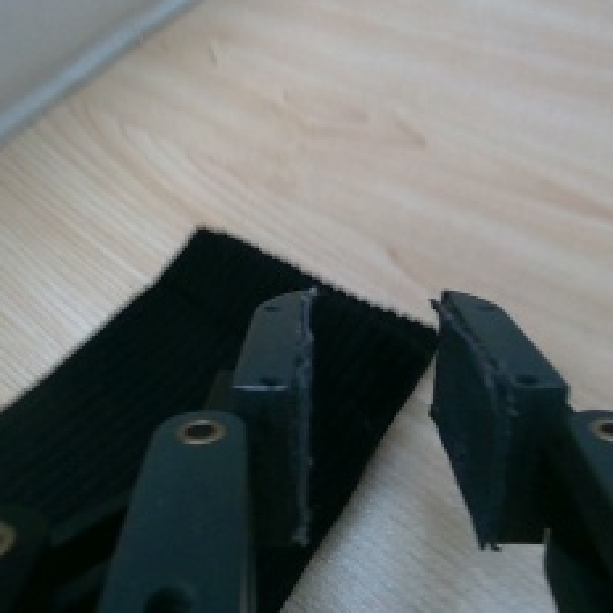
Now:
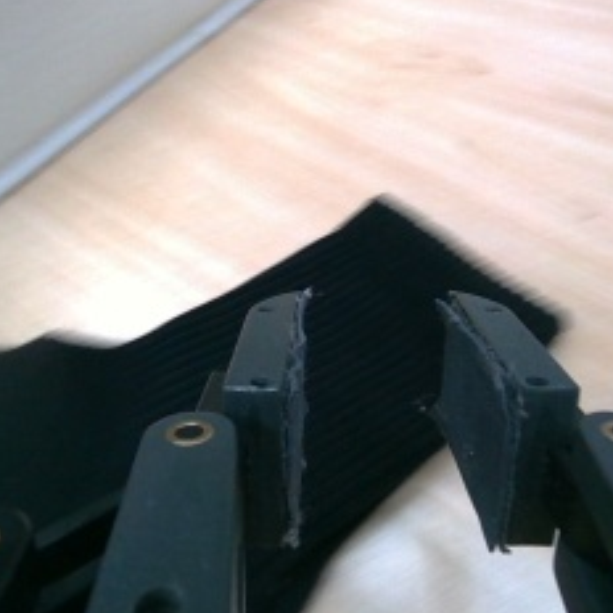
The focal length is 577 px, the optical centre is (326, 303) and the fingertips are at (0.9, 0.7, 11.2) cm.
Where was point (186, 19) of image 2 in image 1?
[42, 63]
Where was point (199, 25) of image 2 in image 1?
[62, 69]
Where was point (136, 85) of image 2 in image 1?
out of view
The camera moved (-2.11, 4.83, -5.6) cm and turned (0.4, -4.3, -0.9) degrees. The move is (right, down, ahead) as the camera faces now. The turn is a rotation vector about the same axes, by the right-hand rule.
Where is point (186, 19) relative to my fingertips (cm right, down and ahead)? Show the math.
Same point in image 1: (42, 63)
Lens distortion: small
With the camera's turn undone = (42, 63) rotated by (-0.4, 4.3, 0.9) degrees = (98, 72)
Parallax in x = 98 - 186 = -88 px
Pixels from centre = 98 - 326 = -228 px
Depth = (focal length * move right - pixels from centre * move ahead) / parallax = (577 * (-2.11) - (-228) * (-5.6)) / (-88) = (-1217.47 - 1276.8) / (-88) = -2494.27 / (-88) = 28.3 cm
Right of the camera: about -7.0 cm
Down from the camera: about -14.1 cm
From the fingertips = (right, down, depth) - fingertips = (-7.0, -14.1, 28.3) - (0.9, 0.7, 11.2) = (-7.9, -14.8, 17.1) cm
Between the fingers? no
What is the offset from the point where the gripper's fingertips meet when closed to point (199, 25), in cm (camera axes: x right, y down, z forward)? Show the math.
Same point in image 1: (62, 69)
Lens distortion: small
With the camera's turn undone = (62, 69) rotated by (-0.4, 4.3, 0.9) degrees = (117, 77)
Parallax in x = 117 - 199 = -82 px
Pixels from centre = 117 - 326 = -209 px
Depth = (focal length * move right - pixels from centre * move ahead) / parallax = (577 * (-2.11) - (-209) * (-5.6)) / (-82) = (-1217.47 - 1170.4) / (-82) = -2387.87 / (-82) = 29.1 cm
Right of the camera: about -6.5 cm
Down from the camera: about -14.2 cm
From the fingertips = (right, down, depth) - fingertips = (-6.5, -14.2, 29.1) - (0.9, 0.7, 11.2) = (-7.4, -14.9, 17.9) cm
Between the fingers? no
